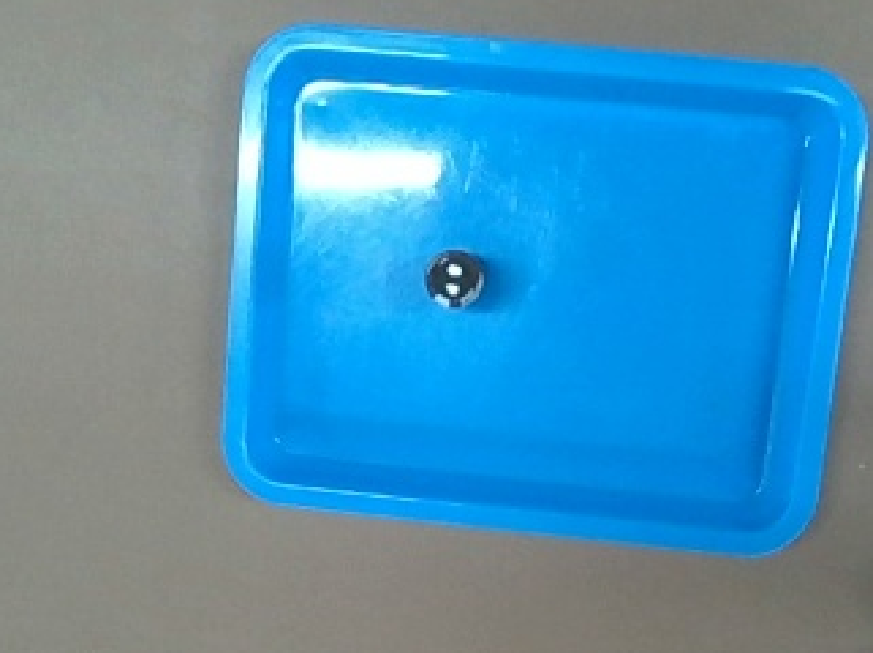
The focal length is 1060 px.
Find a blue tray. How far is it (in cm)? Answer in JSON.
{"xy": [651, 205], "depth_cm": 58.8}
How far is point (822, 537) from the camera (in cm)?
61.0
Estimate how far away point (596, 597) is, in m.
0.623
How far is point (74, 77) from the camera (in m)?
0.596
